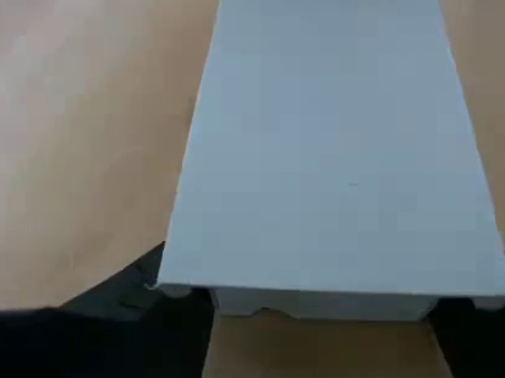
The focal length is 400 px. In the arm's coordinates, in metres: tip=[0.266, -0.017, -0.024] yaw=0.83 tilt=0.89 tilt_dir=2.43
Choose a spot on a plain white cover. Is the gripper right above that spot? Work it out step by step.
Plain white cover: pixel (335, 202)
Spot straight below the gripper: (319, 230)
Offset right in the picture ≈ 0.001 m
Offset up in the picture ≈ -0.010 m (measured in the arm's xy plane; from this camera angle, the point appears above the landing spot)
Picture right, in the arm's axes = (cos(yaw), sin(yaw)) = (cos(0.83), sin(0.83)) = (0.675, 0.738)
Picture up, in the arm's axes = (-sin(yaw), cos(yaw)) = (-0.738, 0.675)
Move = offset right × picture right + offset up × picture up = 0.001 × (0.675, 0.738) + (-0.010) × (-0.738, 0.675) = (0.008, -0.006) m
Goal = tip + move = (0.266, -0.017) + (0.008, -0.006) = (0.274, -0.023) m
Distance to move = √(0.008² + (-0.006)²) = 0.010 m
Lined up (within 0.02 m)? 0.010 < 0.02, so yes
